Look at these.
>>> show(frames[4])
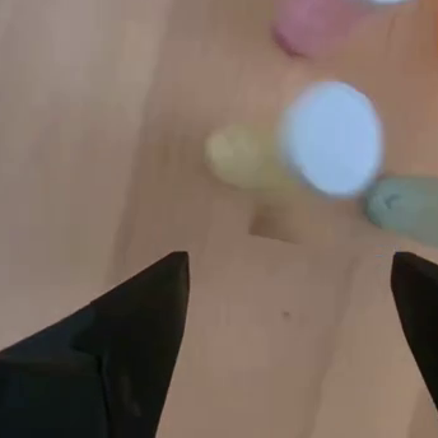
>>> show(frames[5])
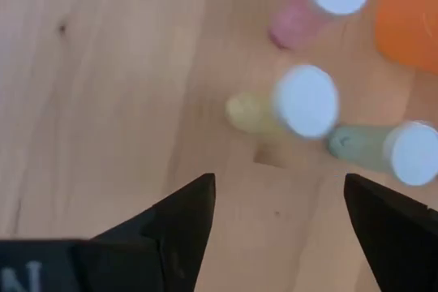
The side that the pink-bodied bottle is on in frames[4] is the right.
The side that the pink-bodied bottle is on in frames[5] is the right.
